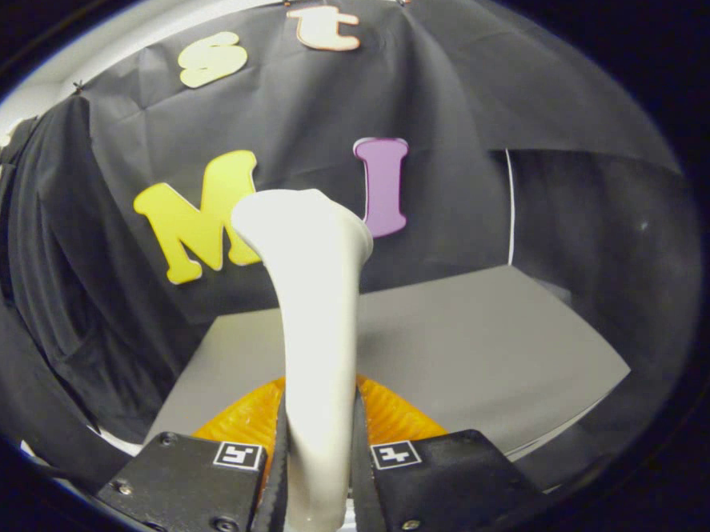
Input: What's the distance from my viewpoint to the white garment steamer at pixel column 316, row 319? Reply in plain English.
Output: 118 millimetres, roughly.
Input: how far between the point at column 194, row 314 and the grey table at pixel column 484, row 343
Reply in plain English.
Output: About 711 millimetres apart.
Input: Is the point at column 368, row 194 nearer the camera than the grey table at pixel column 484, row 343, or is it the reverse? Reply in plain English.
Output: It's the grey table at pixel column 484, row 343.
Input: In terms of distance from the camera, does the point at column 459, row 185 exceed the point at column 511, row 322? (yes/no)
Output: yes
Input: Let me know the depth of the point at column 422, row 209. Reply in plain English.
Output: 626 millimetres, roughly.
Input: distance camera the point at column 397, row 107
Reply in plain English.
Output: I'd say 505 millimetres.
